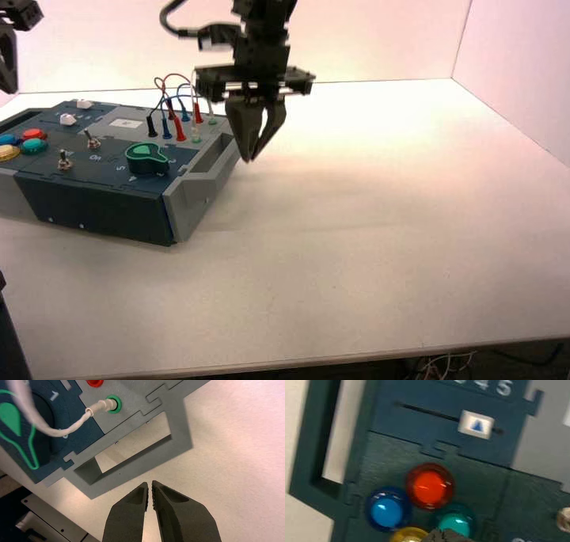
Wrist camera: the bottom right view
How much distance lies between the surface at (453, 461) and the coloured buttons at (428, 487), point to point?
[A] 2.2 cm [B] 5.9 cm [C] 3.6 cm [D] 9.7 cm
[A] 2.2 cm
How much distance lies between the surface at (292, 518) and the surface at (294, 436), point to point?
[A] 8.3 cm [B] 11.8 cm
[A] 8.3 cm
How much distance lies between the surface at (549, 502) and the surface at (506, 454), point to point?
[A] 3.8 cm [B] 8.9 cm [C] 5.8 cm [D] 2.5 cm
[A] 3.8 cm
